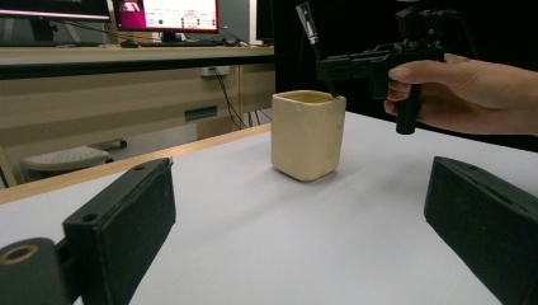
Does a 20 centimeters opening suffice to grasp the cup across its width?
Answer: yes
Which of these two is further from the camera: the cup, the monitor at [173, 17]?
Answer: the monitor
